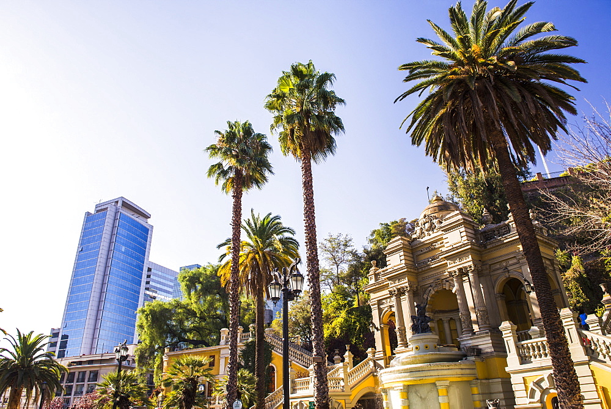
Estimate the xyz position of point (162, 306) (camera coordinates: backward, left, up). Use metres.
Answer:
(-48.44, 17.36, -12.41)

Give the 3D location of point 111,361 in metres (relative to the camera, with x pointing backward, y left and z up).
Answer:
(-74.69, 36.39, -29.46)

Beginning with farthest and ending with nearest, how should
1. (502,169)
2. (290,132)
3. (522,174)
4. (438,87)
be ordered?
(522,174), (290,132), (438,87), (502,169)

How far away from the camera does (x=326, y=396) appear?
17078 millimetres

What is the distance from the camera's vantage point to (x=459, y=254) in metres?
25.3

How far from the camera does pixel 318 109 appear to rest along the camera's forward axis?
23016 millimetres

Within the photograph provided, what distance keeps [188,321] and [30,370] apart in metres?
18.8

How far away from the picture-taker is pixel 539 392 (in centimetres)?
1708

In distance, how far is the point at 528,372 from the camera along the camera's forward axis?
696 inches

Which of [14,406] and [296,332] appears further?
[296,332]

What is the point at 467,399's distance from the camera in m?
19.0

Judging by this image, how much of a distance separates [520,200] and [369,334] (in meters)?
26.6

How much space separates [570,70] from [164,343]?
46981mm

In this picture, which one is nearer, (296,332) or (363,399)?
(363,399)

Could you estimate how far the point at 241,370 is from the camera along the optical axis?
1114 inches

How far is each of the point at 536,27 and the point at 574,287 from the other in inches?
990

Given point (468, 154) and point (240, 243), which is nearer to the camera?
point (468, 154)

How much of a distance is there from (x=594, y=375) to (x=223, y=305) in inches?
1605

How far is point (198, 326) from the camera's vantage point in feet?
159

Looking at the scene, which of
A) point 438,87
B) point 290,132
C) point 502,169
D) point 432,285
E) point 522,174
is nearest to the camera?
point 502,169

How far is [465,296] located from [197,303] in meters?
34.9

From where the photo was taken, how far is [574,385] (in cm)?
1230

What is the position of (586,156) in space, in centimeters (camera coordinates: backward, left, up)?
(-1171, -828, 140)
